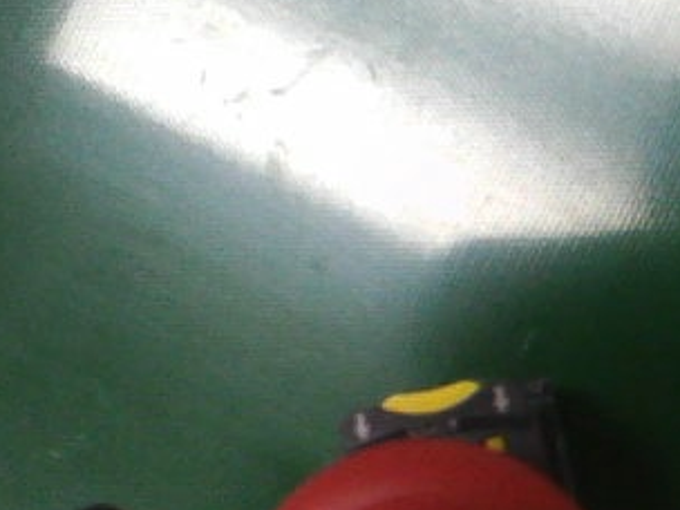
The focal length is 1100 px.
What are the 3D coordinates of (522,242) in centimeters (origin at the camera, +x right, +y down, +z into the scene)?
(2.9, -0.2, 17.1)

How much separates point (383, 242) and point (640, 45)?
0.051 m

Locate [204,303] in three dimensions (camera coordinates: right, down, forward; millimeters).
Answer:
(-22, 8, 181)

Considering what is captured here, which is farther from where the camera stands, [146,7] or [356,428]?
[146,7]

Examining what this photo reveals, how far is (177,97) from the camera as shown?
7.22 inches

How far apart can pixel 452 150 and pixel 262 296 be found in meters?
0.038

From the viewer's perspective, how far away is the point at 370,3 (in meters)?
0.177

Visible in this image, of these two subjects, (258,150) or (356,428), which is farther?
(258,150)

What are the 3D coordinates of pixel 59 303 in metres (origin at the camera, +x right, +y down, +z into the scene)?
(-0.046, 0.008, 0.186)

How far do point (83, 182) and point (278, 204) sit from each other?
0.033m

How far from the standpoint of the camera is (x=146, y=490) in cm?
18.2

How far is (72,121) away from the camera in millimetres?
187

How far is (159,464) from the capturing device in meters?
0.182

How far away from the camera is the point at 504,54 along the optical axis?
17.3 cm

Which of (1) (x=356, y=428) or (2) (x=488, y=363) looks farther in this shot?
(2) (x=488, y=363)

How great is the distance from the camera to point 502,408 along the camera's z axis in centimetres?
14.2

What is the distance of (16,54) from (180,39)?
28 millimetres

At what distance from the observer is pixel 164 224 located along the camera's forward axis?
0.601 feet

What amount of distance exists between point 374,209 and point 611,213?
38mm

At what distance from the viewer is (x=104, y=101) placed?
0.610ft
